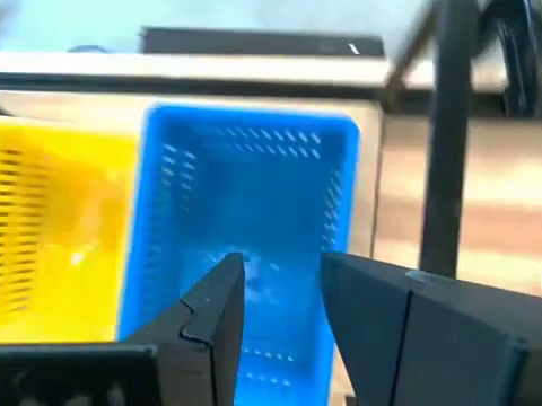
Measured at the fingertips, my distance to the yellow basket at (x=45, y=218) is 249 mm.
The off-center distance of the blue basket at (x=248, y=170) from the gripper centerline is 11 mm to the left.
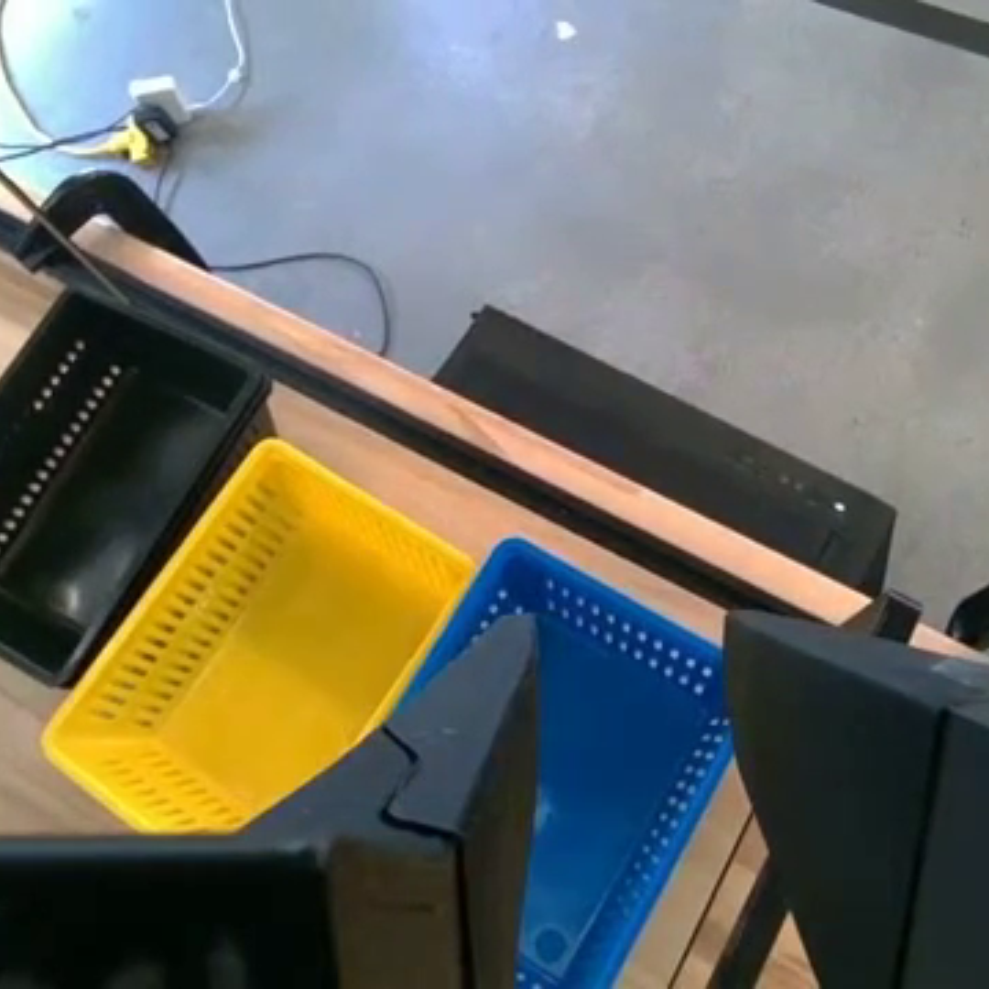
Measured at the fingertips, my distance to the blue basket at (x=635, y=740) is 299 mm.
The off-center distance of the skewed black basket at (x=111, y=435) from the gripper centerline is 236 mm to the left.
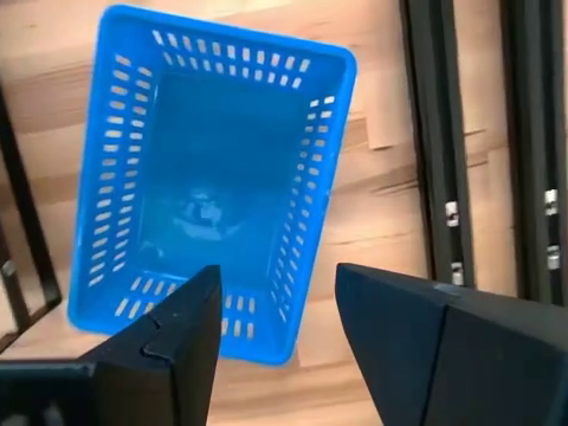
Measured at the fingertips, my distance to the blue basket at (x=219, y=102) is 156 mm.
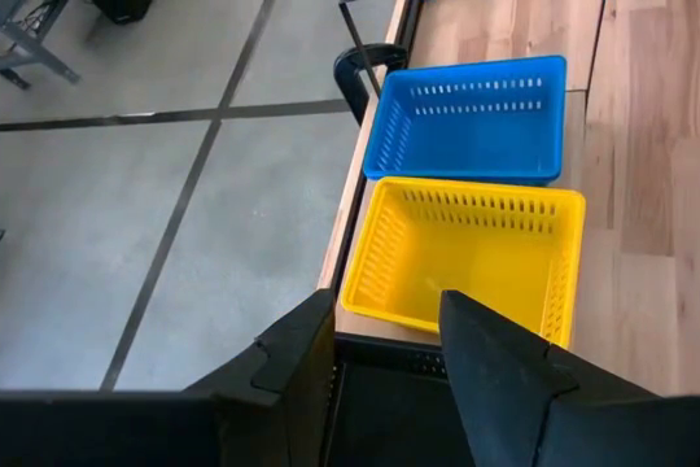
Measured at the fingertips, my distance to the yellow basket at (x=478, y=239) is 271 mm.
